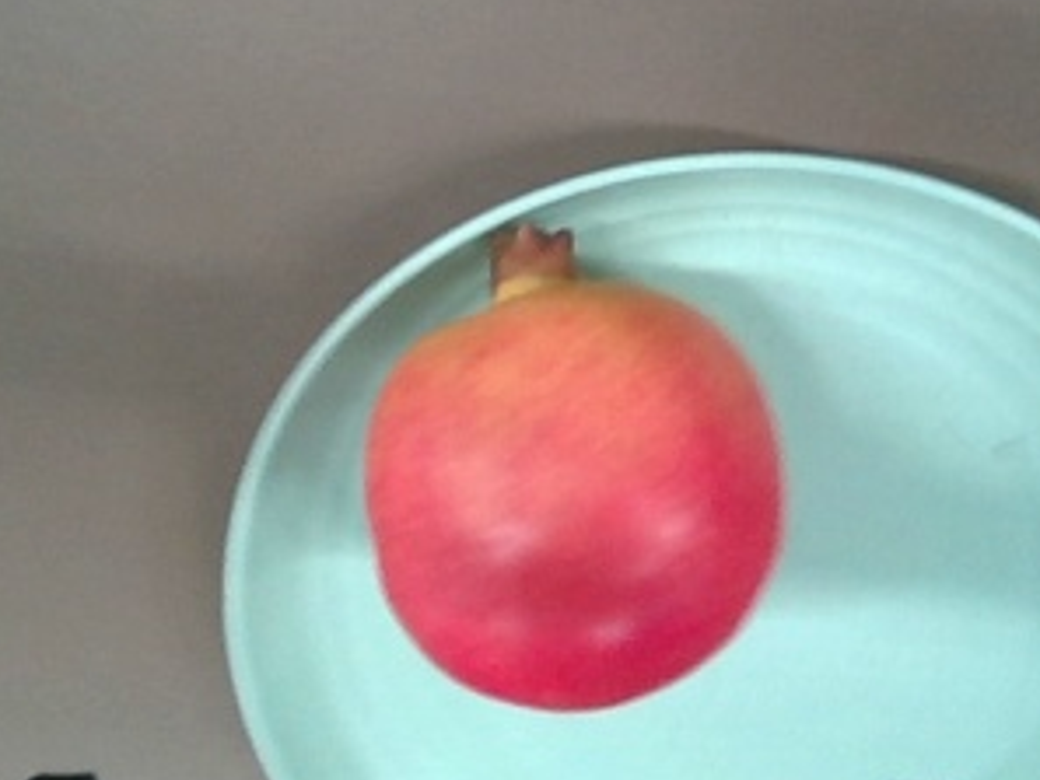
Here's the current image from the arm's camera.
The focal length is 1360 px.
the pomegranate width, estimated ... 8 centimetres
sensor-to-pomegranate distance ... 23 centimetres
